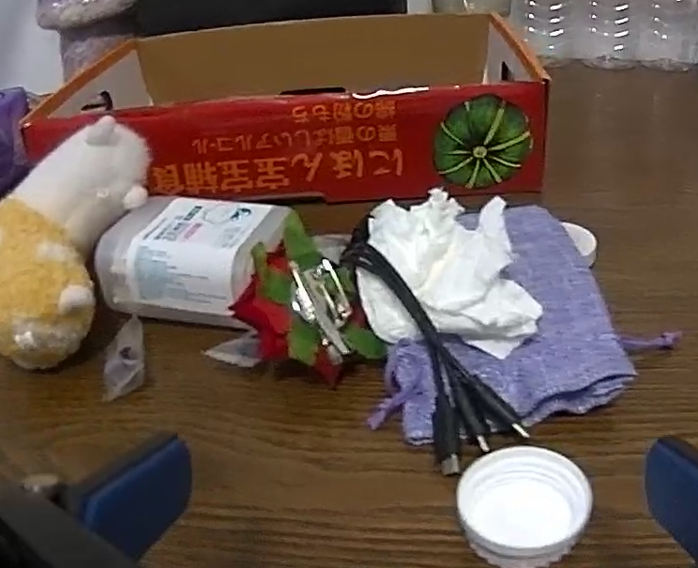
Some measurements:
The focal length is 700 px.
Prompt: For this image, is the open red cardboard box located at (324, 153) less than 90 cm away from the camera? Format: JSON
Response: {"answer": true}

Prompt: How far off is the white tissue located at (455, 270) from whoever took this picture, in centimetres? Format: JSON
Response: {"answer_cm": 27.3}

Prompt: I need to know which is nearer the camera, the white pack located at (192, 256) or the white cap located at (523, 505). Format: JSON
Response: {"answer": "white cap"}

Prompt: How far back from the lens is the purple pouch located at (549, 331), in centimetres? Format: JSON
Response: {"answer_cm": 26.7}

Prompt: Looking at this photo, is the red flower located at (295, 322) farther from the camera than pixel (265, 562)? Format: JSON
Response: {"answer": true}

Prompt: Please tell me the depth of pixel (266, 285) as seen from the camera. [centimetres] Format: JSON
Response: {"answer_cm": 27.6}

